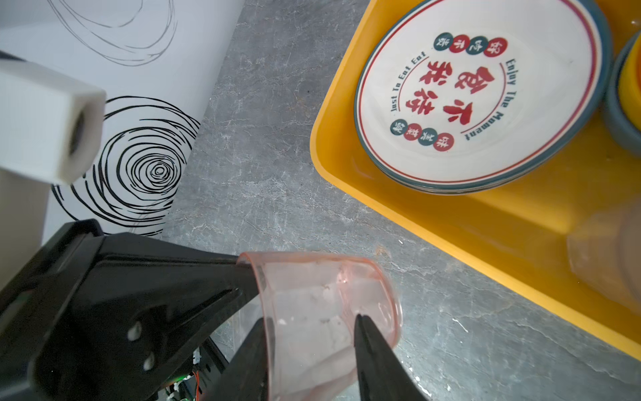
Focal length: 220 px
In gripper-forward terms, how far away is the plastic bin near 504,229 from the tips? The plastic bin near 504,229: 11.4 cm.
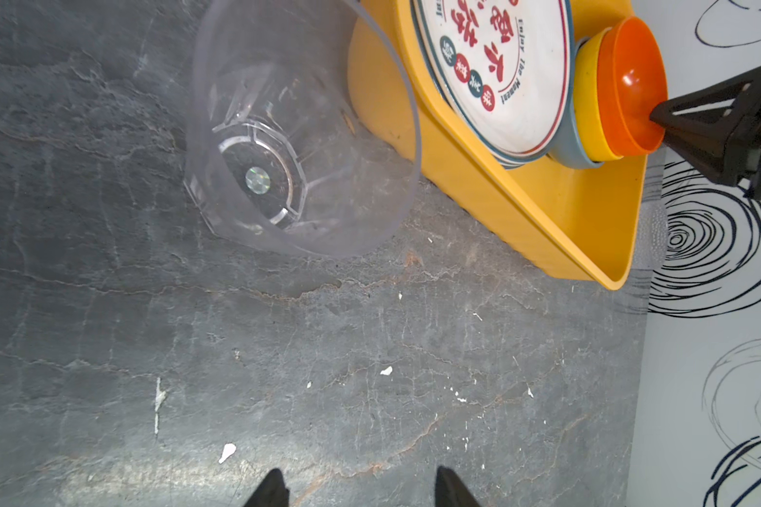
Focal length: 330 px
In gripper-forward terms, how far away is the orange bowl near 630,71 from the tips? The orange bowl near 630,71: 31.3 cm.
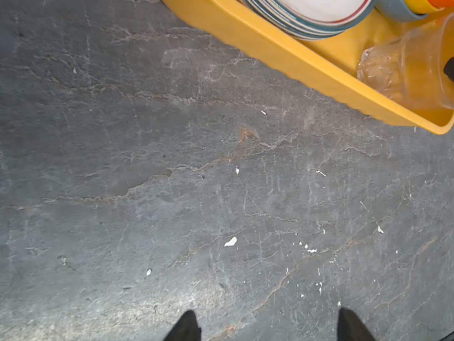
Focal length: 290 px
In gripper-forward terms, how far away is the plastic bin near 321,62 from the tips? The plastic bin near 321,62: 13.5 cm.
